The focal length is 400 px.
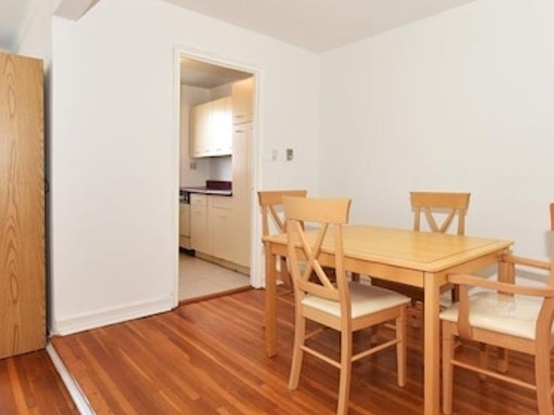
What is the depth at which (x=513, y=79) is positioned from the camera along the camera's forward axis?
258 centimetres

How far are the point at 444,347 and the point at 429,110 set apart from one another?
82.7 inches

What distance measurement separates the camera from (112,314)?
124 inches

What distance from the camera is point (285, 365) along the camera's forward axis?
2.37 metres

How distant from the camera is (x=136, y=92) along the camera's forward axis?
315 cm

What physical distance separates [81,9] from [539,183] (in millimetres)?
3231

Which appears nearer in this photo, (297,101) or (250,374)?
(250,374)

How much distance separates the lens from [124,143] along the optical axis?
10.2 feet

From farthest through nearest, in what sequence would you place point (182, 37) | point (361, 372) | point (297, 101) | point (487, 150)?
1. point (297, 101)
2. point (182, 37)
3. point (487, 150)
4. point (361, 372)

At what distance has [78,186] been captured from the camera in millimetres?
2972

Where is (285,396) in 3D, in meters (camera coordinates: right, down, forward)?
(0.06, 0.93, 2.04)

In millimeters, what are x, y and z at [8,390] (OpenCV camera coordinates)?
(-1363, 944, 2367)

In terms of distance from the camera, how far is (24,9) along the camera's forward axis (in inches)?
142

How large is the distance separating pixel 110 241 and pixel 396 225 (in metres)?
2.31

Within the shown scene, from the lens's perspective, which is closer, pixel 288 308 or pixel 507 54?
pixel 507 54

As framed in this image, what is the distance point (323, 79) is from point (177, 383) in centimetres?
321

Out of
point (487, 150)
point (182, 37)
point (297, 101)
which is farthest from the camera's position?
point (297, 101)

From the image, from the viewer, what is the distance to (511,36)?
2.57 m

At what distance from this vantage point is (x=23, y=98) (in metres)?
2.77

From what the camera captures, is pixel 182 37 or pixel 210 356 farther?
pixel 182 37

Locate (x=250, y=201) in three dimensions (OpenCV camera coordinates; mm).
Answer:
(-227, -70, 4139)

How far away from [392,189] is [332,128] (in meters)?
1.01

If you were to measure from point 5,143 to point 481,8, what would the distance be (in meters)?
3.38
